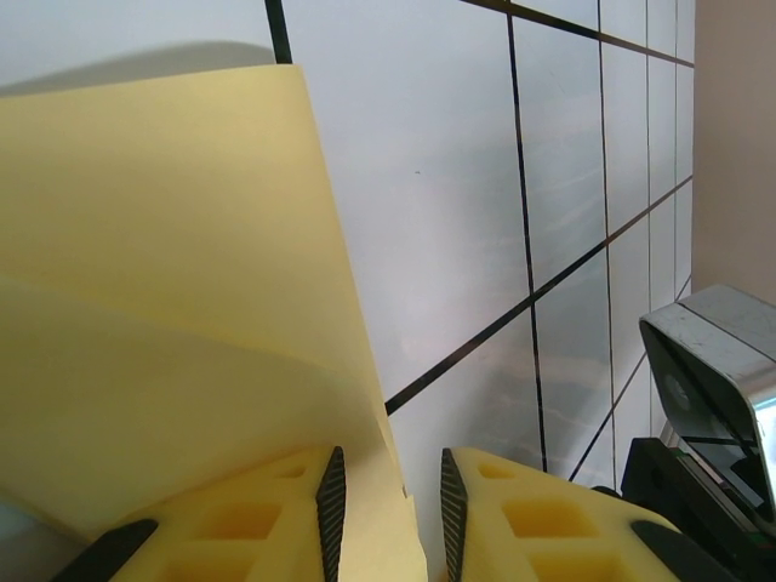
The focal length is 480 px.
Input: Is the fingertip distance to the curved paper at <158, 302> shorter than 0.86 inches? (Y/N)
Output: N
